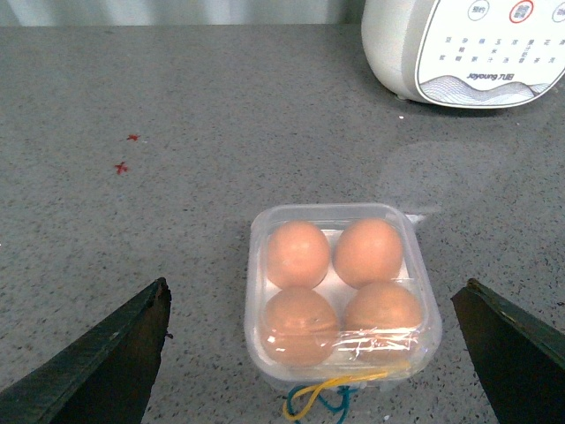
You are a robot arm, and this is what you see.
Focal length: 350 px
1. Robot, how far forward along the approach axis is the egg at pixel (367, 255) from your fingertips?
Roughly 8.8cm.
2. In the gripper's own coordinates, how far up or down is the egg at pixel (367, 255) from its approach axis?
Down 5.2cm.
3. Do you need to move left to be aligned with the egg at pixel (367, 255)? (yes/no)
No
